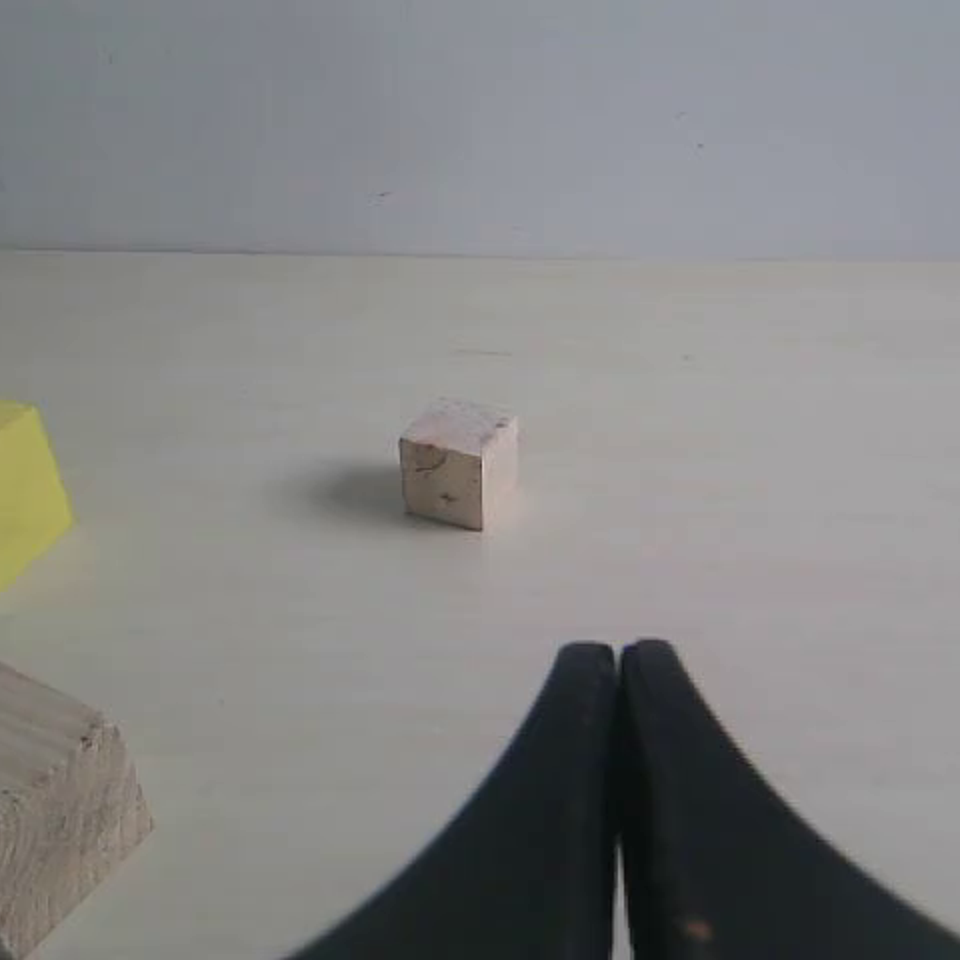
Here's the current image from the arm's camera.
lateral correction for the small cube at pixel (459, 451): Left 0.060 meters.
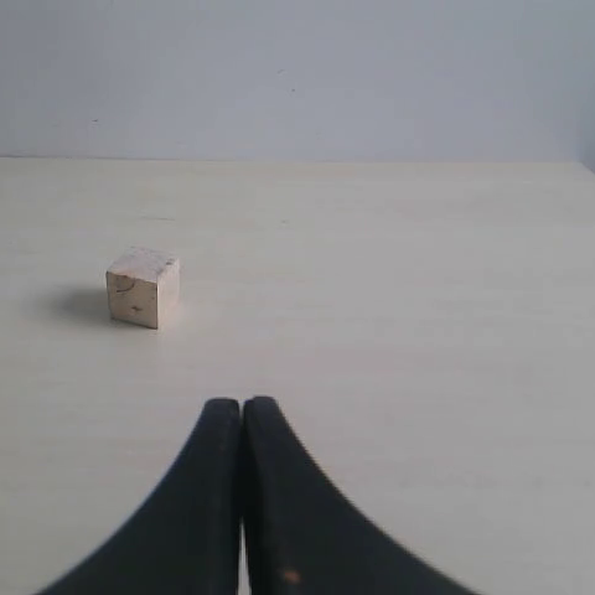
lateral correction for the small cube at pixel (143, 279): Left 0.060 meters.
